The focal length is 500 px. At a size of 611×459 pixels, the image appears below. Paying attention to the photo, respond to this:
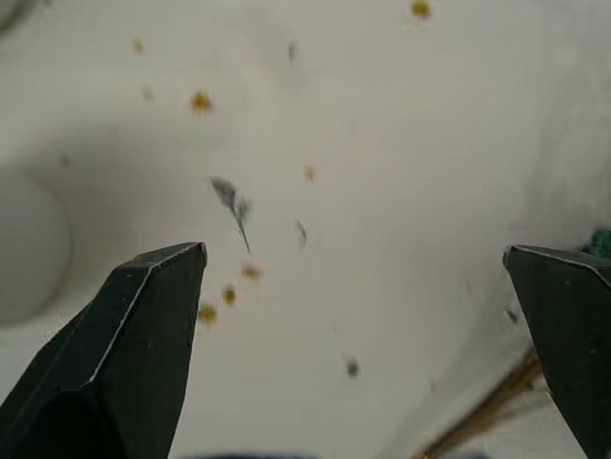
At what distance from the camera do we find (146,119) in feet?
0.853

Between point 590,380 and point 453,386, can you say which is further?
point 453,386

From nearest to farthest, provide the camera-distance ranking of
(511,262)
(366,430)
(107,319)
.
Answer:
(107,319), (511,262), (366,430)

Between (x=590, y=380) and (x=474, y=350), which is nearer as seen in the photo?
(x=590, y=380)

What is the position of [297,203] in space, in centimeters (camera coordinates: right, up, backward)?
(-0.4, 1.3, -25.2)

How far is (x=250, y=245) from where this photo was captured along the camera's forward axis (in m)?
0.249

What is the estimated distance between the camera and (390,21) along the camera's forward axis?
26.9 centimetres

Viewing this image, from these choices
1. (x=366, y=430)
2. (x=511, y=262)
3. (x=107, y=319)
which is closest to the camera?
(x=107, y=319)

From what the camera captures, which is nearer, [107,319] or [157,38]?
[107,319]

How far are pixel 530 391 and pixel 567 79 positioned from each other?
166mm

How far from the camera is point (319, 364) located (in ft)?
0.786

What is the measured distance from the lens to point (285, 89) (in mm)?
262

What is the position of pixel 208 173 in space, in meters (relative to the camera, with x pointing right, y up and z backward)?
(-0.049, 0.029, -0.255)

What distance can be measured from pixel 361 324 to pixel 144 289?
18.1cm

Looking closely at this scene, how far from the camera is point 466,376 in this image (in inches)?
9.35

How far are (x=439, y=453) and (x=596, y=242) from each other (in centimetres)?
13.0

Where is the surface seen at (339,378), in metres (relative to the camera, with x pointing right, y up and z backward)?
(0.016, -0.071, -0.239)

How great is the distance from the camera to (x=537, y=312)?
9.4cm

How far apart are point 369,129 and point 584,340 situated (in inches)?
7.63

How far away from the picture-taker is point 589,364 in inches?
3.02

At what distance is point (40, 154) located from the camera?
257 millimetres

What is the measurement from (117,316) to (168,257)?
2.0 centimetres
